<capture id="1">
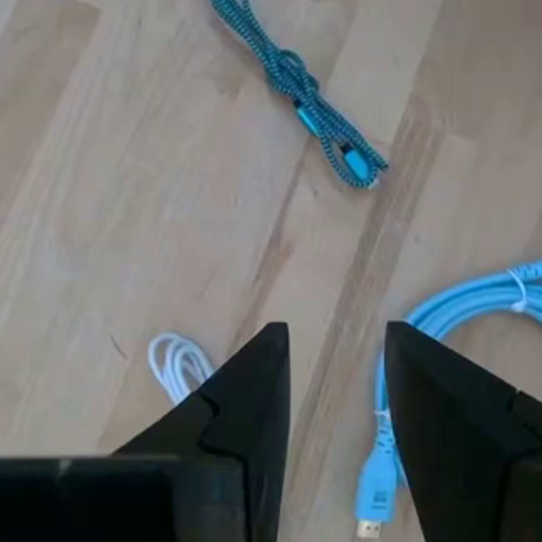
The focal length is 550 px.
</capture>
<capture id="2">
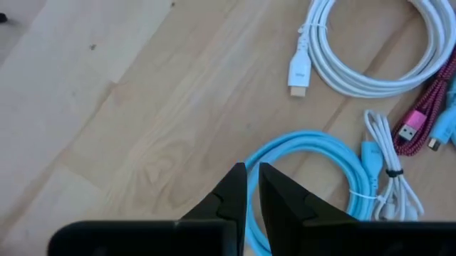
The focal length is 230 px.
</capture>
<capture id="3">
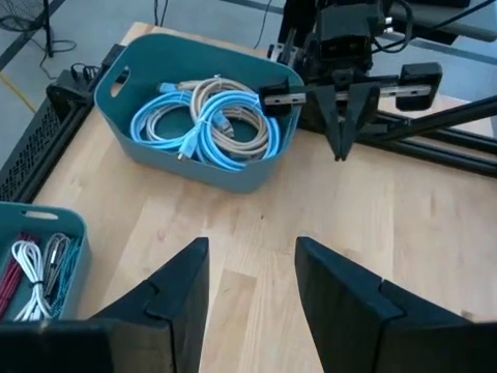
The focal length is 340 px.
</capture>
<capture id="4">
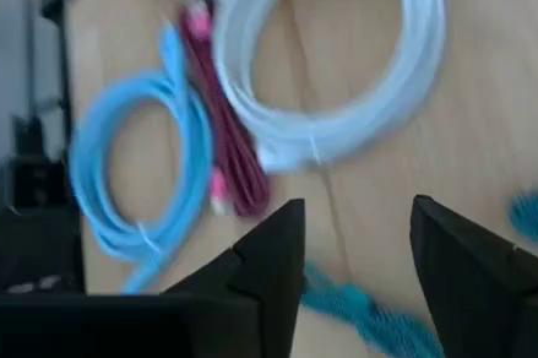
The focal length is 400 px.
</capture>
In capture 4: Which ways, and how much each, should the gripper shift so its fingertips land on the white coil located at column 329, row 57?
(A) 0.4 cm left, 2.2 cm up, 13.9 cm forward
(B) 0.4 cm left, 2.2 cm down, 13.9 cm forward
A
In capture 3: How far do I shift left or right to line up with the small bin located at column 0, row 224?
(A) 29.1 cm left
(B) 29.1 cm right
A
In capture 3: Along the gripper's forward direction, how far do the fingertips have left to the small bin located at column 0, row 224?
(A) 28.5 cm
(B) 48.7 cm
A
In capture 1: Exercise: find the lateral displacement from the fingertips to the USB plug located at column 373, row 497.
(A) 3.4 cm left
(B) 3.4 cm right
B
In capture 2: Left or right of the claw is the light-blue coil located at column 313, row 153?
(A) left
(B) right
B
